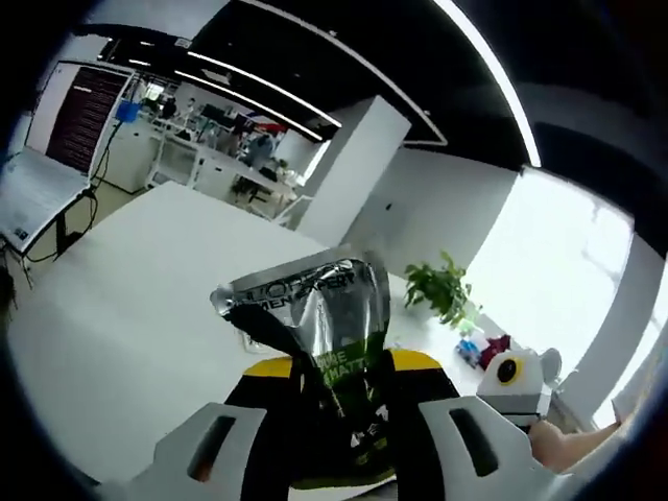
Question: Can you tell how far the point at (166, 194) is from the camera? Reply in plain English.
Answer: The depth of the point at (166, 194) is 687 mm.

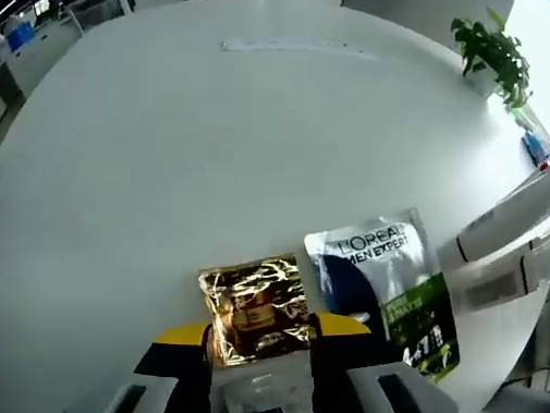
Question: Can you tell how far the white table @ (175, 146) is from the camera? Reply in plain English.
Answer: The depth of the white table @ (175, 146) is 190 mm.

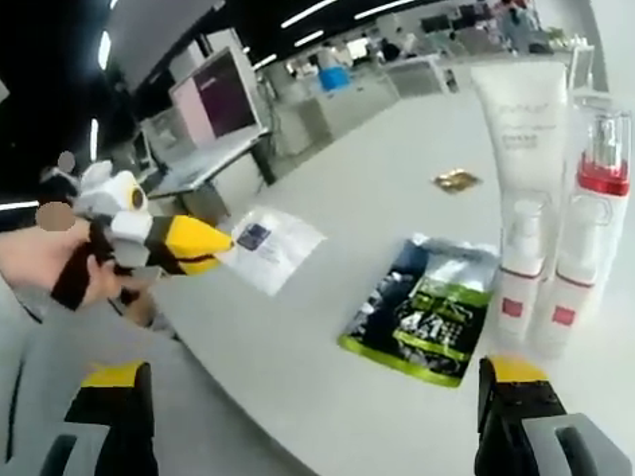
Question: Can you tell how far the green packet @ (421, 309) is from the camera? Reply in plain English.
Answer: The depth of the green packet @ (421, 309) is 234 mm.

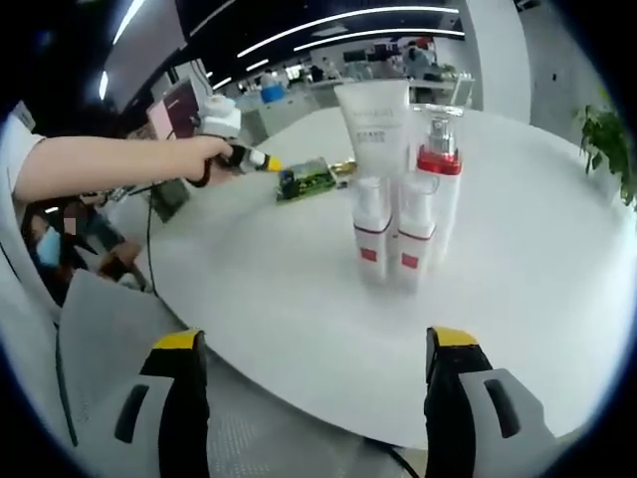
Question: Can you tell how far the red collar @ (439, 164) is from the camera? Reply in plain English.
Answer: The depth of the red collar @ (439, 164) is 132 mm.

